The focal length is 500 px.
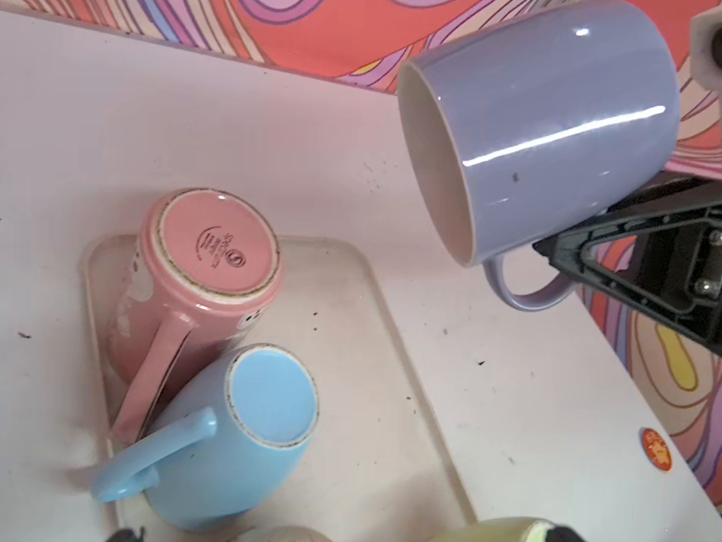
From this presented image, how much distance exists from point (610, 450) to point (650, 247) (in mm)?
421

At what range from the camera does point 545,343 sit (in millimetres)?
635

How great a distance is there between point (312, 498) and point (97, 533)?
14.1 centimetres

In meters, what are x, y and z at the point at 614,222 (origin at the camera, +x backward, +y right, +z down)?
(-0.227, 0.113, -0.020)

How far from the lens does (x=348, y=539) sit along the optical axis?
35.6cm

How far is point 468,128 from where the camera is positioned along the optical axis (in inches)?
7.08

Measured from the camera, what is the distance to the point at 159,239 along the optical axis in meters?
0.265

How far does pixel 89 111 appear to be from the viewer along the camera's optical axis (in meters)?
0.442

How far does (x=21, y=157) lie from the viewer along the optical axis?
1.250 ft

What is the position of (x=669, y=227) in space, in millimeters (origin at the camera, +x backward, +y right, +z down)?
(-226, 136, -18)

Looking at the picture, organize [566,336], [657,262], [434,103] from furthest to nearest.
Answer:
[566,336]
[657,262]
[434,103]

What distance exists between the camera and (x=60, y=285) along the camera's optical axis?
1.127ft

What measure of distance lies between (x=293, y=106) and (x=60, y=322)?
39.0cm

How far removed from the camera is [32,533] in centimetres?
26.2

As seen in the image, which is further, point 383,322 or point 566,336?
point 566,336

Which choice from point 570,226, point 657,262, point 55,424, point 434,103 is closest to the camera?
point 434,103

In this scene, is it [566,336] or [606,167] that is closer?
[606,167]

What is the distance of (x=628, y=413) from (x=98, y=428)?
616 mm

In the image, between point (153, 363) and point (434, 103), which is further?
point (153, 363)

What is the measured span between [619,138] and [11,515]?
34.2cm

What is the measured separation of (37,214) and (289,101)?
34.2 cm

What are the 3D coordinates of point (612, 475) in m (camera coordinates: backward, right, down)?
(-0.560, 0.279, 0.213)

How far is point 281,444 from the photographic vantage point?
0.252 m
